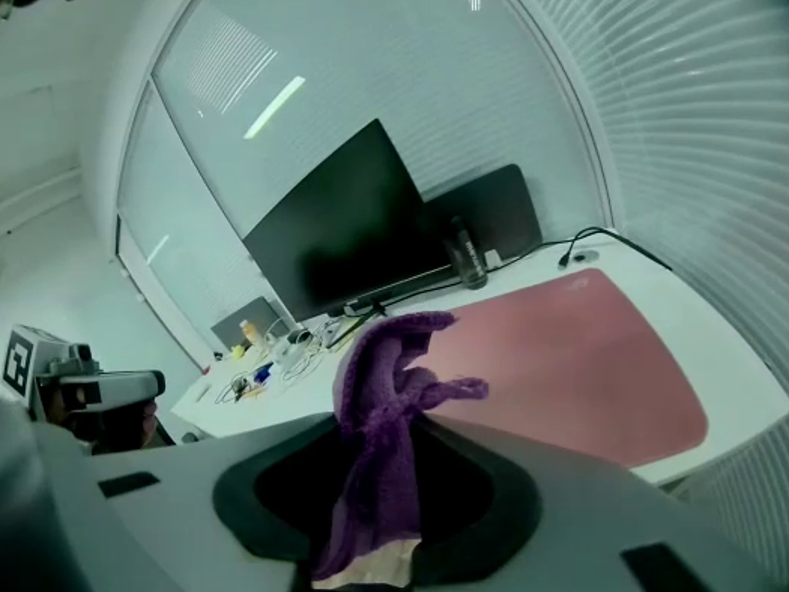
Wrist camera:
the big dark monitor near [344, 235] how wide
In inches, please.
13.3 in
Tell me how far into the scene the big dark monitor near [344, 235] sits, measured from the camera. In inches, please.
21.7 in
